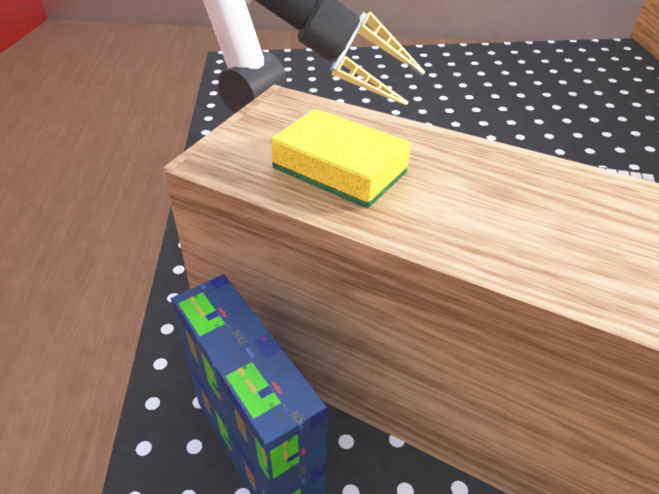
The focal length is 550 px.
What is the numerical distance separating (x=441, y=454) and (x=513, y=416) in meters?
0.125

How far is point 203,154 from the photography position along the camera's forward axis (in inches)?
21.45

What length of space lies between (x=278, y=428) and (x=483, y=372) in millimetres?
184

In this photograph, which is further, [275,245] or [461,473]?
[461,473]

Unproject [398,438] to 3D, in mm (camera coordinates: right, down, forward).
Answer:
(76, 211, 607)

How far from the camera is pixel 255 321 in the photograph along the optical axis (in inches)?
19.20

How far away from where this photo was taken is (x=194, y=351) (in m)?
0.507

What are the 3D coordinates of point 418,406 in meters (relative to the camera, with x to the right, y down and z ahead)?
(0.088, 0.159, 0.551)

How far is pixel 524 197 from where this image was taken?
0.498 metres

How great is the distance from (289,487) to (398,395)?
0.147 m

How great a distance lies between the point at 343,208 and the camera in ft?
1.586

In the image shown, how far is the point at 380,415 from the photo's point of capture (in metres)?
0.597

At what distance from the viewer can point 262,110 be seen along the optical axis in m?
0.612

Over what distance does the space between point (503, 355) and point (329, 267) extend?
6.37 inches

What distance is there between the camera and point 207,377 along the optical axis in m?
0.504

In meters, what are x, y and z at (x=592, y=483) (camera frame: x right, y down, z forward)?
(0.230, 0.207, 0.492)

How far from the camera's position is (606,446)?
45.5 centimetres

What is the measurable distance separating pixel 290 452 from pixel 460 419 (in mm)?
183

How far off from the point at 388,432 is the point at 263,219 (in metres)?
0.289
